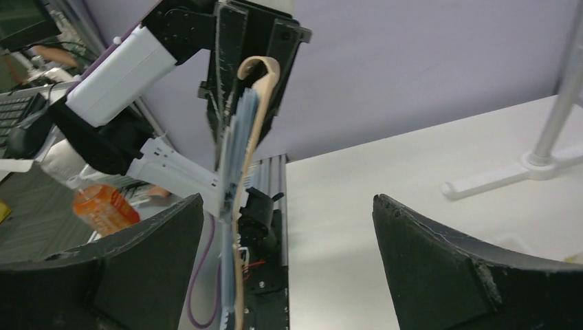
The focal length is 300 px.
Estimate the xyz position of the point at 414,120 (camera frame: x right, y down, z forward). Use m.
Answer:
(0.335, -0.123, 0.800)

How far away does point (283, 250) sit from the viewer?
2.023ft

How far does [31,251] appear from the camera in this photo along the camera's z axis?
2262 millimetres

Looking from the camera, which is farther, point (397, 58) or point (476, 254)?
point (397, 58)

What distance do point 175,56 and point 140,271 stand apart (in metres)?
0.301

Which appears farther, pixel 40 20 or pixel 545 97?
pixel 545 97

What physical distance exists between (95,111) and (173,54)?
155 mm

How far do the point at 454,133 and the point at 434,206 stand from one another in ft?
0.764

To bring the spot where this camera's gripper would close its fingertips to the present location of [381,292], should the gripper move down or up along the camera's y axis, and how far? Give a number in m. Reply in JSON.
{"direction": "down", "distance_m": 0.196}

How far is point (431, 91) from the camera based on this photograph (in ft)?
2.452

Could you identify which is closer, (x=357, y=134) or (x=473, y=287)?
(x=473, y=287)

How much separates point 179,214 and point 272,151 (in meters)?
0.755

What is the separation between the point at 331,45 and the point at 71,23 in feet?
1.790

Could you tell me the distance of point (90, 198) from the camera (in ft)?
2.334

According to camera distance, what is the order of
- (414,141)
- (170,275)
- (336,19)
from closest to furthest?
1. (170,275)
2. (336,19)
3. (414,141)

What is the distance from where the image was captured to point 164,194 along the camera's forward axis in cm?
85.7

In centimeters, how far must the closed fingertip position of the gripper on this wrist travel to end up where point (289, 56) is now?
13.8

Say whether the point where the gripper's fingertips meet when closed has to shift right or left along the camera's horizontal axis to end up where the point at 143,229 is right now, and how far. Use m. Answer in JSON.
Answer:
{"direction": "left", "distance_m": 0.046}

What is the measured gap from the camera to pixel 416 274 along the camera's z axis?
0.322ft

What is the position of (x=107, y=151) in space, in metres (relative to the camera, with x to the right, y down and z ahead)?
(-0.265, -0.021, 0.429)

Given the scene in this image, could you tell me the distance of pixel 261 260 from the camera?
603 mm

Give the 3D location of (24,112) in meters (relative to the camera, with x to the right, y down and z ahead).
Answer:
(-0.509, -0.103, 0.564)

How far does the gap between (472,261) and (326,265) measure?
525 mm

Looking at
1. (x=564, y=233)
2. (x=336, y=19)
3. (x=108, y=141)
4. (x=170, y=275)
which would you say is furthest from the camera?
(x=336, y=19)

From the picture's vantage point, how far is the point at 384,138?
2.744 ft

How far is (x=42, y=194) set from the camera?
2.921 metres

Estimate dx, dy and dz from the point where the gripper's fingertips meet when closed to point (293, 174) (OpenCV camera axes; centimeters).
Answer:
(1.0, 0.7, 63.8)
